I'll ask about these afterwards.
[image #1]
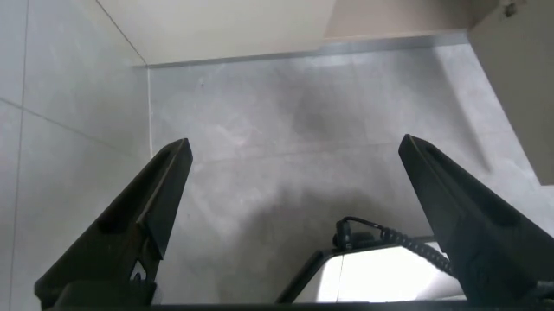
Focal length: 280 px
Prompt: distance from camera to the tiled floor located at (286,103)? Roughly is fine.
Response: Around 0.75 m

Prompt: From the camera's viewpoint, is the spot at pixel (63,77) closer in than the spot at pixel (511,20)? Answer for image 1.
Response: Yes

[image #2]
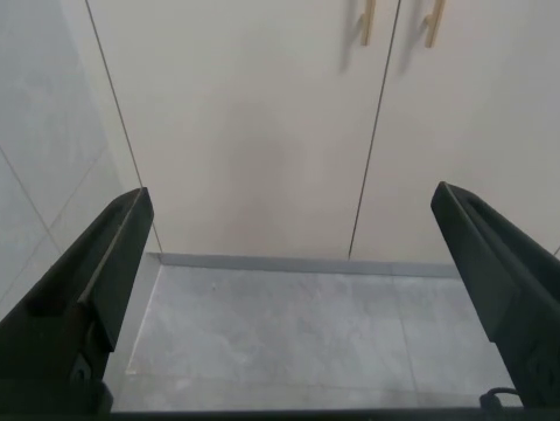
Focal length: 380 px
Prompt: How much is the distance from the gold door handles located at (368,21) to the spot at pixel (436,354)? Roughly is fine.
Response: Around 0.63 m

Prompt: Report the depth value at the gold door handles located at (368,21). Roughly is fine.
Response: Around 0.47 m

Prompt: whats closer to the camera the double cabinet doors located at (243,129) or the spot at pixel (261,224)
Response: The double cabinet doors located at (243,129)

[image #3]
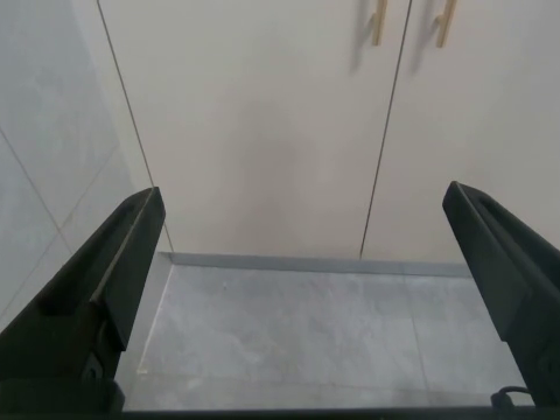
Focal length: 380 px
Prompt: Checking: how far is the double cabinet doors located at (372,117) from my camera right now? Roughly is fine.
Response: Around 0.58 m

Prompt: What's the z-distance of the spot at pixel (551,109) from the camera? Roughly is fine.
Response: Around 0.56 m

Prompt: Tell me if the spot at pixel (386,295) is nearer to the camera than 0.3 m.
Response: No

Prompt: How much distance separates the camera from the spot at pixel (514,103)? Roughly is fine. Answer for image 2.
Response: Around 0.56 m

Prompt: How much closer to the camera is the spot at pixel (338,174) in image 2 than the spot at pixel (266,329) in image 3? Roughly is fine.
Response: 0.15 m

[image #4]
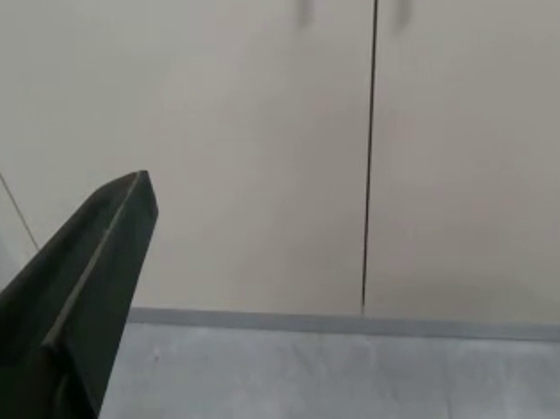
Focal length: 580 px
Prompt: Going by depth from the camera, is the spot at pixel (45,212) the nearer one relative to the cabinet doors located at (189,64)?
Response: No

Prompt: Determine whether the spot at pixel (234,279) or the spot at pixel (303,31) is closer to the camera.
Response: The spot at pixel (303,31)

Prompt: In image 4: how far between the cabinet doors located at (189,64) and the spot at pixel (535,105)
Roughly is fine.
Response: Around 0.31 m

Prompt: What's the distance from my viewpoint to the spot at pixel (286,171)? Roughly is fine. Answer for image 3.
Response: Around 0.66 m

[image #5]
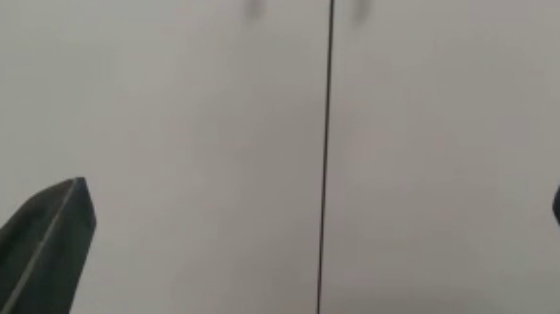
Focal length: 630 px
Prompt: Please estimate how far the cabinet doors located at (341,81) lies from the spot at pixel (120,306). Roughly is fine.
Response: Around 0.39 m

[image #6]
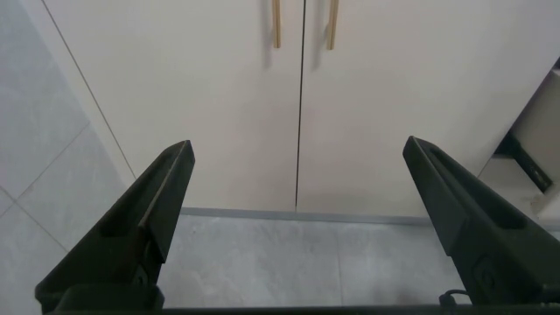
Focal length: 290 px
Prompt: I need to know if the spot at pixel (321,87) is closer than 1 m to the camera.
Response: Yes

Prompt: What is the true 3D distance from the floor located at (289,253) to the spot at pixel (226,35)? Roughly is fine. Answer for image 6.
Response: Around 0.58 m

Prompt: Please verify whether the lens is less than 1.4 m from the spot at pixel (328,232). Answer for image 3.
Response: Yes

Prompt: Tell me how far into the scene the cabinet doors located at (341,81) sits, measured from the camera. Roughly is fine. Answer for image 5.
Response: Around 0.53 m

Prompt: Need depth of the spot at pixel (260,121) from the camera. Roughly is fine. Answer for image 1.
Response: Around 0.74 m

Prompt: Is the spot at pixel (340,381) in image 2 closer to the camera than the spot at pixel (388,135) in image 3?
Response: No

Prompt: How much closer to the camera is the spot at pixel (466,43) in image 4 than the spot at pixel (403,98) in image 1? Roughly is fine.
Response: 0.29 m

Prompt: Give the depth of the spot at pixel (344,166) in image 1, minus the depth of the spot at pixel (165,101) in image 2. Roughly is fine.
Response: 0.15 m

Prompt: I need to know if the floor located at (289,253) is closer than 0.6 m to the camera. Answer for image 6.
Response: No

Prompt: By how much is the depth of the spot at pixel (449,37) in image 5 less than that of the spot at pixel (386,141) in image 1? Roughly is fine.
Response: 0.25 m

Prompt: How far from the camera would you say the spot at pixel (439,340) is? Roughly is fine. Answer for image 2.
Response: Around 0.79 m

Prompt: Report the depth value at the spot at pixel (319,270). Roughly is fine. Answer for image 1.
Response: Around 0.46 m

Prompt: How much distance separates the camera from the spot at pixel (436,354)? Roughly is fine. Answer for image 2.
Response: Around 0.77 m

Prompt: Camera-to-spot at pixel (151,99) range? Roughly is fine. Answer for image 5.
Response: Around 0.55 m

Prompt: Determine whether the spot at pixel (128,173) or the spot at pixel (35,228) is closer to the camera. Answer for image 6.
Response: The spot at pixel (35,228)

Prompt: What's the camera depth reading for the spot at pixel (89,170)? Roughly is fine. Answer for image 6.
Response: Around 0.60 m

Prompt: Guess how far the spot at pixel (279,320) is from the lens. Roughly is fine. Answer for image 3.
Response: Around 0.82 m

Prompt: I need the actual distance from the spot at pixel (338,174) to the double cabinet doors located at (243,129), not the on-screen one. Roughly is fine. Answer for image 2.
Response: Around 0.18 m

